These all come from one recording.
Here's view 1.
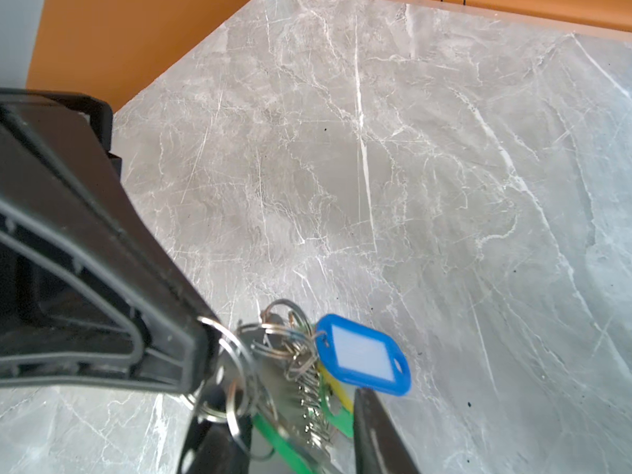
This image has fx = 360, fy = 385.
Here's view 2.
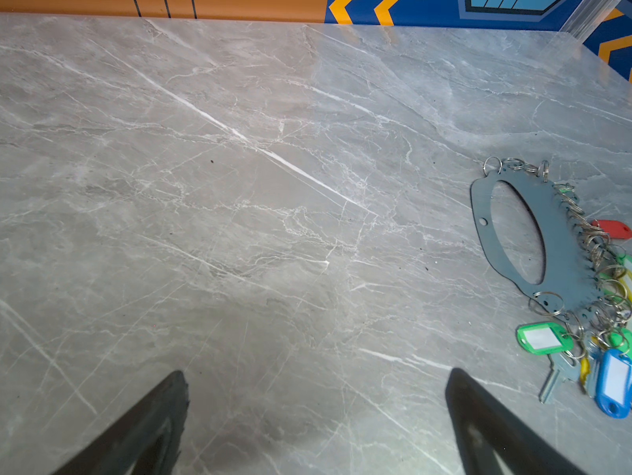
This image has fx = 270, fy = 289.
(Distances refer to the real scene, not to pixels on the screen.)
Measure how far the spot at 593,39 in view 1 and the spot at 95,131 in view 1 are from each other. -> 472 mm.
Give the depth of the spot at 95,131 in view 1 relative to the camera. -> 131 mm.
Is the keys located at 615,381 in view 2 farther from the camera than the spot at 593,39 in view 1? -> No.
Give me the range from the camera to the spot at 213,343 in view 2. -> 181 mm.
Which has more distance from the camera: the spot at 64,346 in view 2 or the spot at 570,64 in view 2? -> The spot at 570,64 in view 2.
